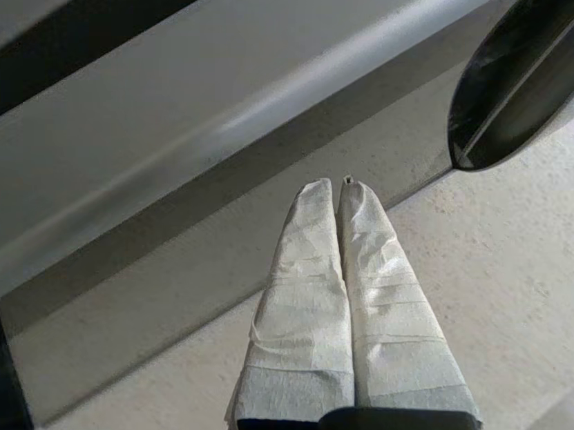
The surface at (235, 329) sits 35.6 centimeters from the camera.
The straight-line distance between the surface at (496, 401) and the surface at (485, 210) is 14.8 centimeters.
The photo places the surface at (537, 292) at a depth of 34.9 centimeters.
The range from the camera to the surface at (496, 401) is 33.2 centimeters.
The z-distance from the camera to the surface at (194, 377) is 35.0 centimeters.
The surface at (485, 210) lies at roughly 36.6 centimeters from the camera.
